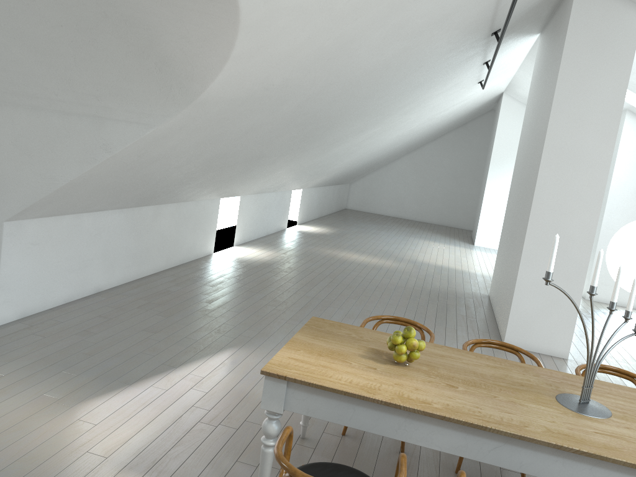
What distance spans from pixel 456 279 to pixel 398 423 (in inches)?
298

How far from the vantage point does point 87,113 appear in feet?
13.9

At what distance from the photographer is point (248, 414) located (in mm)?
3829

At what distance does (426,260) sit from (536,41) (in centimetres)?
464

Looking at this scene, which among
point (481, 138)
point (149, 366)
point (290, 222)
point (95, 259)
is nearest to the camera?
point (149, 366)

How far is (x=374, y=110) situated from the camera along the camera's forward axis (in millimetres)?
7876

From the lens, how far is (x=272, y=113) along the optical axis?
5.34 m

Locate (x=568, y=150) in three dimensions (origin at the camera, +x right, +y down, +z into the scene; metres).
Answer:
(2.73, -0.78, 6.01)

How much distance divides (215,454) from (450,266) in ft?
28.0

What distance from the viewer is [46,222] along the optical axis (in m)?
5.03

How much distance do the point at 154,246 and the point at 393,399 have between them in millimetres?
5114

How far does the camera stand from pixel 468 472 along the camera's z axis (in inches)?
138

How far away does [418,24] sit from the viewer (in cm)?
484

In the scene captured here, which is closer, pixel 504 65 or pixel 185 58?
pixel 185 58

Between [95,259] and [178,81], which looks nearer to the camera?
[178,81]

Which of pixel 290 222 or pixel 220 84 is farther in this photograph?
pixel 290 222

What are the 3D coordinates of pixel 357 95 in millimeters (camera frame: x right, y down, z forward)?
(460, -1470, 6420)

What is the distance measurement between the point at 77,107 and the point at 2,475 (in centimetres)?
261

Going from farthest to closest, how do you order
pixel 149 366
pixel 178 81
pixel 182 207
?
pixel 182 207, pixel 149 366, pixel 178 81

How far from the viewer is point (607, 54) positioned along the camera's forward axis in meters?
5.83

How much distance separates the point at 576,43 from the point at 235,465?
17.6ft

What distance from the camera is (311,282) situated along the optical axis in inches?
313

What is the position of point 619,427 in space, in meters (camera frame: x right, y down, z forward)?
(1.43, 0.98, 2.62)
